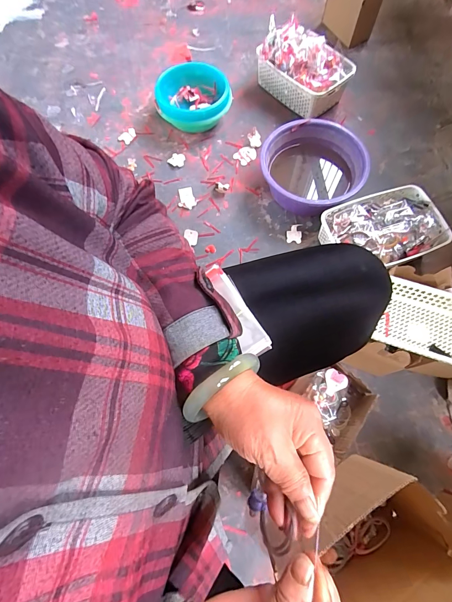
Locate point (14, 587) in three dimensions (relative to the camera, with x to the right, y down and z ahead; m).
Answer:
(-0.088, 0.119, 0.129)

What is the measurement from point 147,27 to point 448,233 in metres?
1.40

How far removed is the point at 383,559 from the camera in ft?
1.40

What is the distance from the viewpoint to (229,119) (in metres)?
1.08

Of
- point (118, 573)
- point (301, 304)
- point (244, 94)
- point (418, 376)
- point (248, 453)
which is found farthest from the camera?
point (244, 94)

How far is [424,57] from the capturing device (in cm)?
111.1

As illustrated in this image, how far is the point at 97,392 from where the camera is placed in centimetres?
16.8

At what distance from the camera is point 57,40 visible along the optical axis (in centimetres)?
129.5

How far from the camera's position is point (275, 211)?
0.91 metres

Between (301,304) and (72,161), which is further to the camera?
(301,304)

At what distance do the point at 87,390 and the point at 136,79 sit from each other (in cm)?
132.2

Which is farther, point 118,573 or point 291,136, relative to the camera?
point 291,136

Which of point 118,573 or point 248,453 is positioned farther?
point 248,453

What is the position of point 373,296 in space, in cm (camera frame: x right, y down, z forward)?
(18.5, -0.6, 38.9)

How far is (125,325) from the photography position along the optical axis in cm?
19.6

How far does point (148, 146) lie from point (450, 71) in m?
1.09

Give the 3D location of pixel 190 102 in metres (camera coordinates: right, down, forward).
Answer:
(-0.118, -0.658, 1.024)

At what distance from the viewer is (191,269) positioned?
276 millimetres

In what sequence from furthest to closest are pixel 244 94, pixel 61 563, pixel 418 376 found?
pixel 244 94 → pixel 418 376 → pixel 61 563

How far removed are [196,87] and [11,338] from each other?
1131 millimetres

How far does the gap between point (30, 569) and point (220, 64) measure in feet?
4.73

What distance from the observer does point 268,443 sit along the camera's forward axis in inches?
8.24

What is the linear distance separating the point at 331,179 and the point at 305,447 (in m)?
0.96
